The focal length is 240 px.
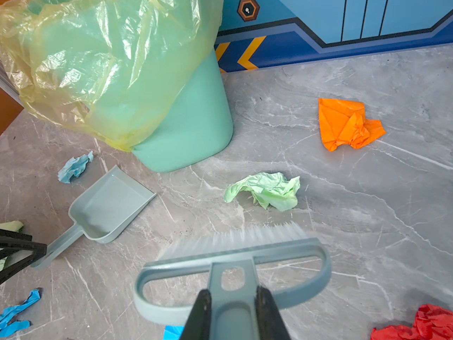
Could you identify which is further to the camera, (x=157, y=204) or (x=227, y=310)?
(x=157, y=204)

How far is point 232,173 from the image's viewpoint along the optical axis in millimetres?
405

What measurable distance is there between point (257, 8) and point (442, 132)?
1.282 ft

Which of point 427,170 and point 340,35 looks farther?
point 340,35

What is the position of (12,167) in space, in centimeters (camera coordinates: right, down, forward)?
(-51.2, -0.5, 58.7)

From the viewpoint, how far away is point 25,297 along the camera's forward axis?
38.3 cm

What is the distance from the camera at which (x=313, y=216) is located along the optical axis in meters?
0.33

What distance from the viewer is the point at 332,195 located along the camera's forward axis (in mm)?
335

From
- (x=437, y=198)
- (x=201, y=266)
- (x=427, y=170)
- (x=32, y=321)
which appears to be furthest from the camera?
(x=32, y=321)

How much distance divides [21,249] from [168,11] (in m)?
0.35

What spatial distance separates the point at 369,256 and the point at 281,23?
444 mm

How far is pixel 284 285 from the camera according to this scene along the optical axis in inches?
11.51

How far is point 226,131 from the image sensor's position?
41.2 centimetres

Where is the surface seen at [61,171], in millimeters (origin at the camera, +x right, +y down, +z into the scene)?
(-347, 2, 513)

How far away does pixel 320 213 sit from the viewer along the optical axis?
0.33m

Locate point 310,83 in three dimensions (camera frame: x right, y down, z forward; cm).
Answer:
(17.1, -16.5, 47.2)

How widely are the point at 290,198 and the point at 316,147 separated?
0.12 metres

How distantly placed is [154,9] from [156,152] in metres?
0.21

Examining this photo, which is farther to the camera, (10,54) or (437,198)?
(437,198)

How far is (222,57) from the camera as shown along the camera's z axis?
0.57 metres

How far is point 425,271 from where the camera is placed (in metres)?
0.26

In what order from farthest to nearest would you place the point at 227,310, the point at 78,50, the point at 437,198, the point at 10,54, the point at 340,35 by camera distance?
the point at 340,35, the point at 437,198, the point at 10,54, the point at 78,50, the point at 227,310

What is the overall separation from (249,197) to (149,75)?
0.21m
